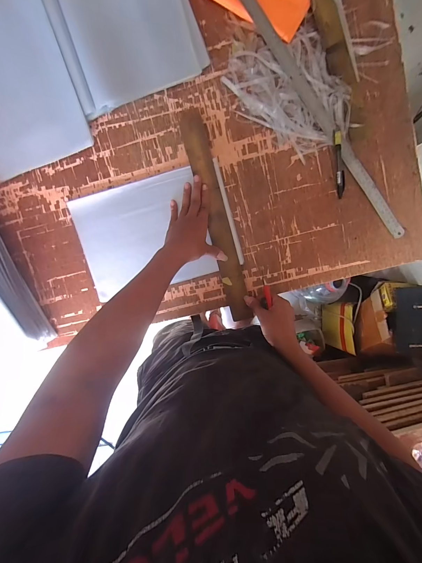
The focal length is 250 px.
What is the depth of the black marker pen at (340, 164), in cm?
52.7
